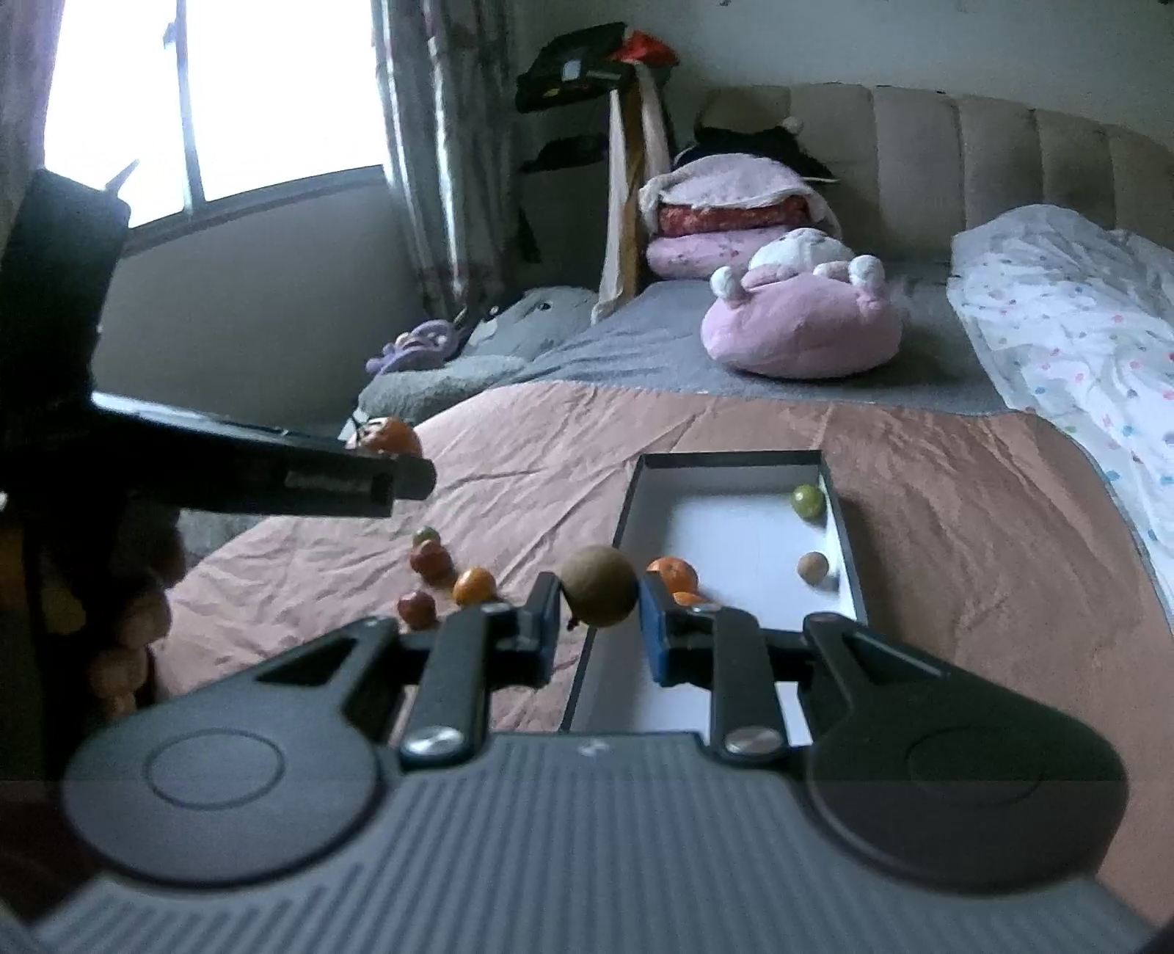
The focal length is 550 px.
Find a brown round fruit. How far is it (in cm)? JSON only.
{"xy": [601, 588], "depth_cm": 13.6}
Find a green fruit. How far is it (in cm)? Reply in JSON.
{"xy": [805, 498], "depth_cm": 46.1}
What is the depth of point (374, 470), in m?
0.164
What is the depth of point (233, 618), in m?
0.404
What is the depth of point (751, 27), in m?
1.605
